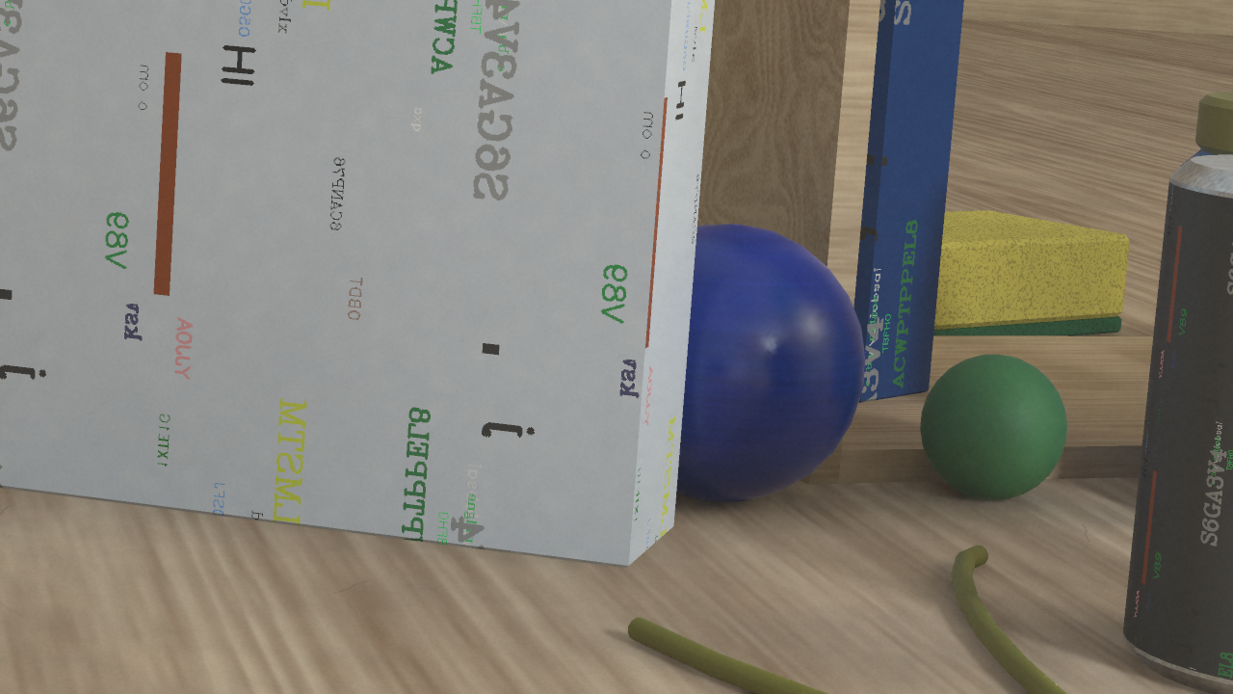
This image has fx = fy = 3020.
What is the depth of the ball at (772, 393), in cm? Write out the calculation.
Physical span ≈ 6.7 cm
Edge pixels: (765, 494), (785, 237)
Span in pixels = √((785 - 765)² + (494 - 237)²) = 258 px
Depth = focal length × physical span / span in pixels = 3020 × 6.7 / 258 = 78.4 cm
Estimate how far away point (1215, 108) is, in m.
0.803
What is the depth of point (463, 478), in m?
0.720
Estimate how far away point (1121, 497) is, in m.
0.843
